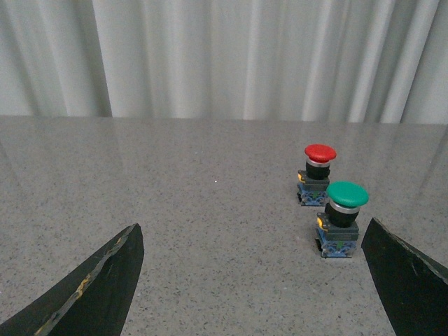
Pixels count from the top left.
(1) How much more must the gripper move forward for its fingers to be level with the red button seen at <318, 170>? Use cm. No need to be exact.
Solution: 22
(2) how much to nudge the hand left or right for the green button seen at <341, 220>
Use cm. No need to be exact.
Solution: 10 to the right
(3) Tell me whether the red button seen at <318, 170> sits left of the fingers.
Solution: no
(4) Distance the end effector must still advance to draw even with the green button seen at <341, 220>? Use cm. No need to be exact.
Solution: 13
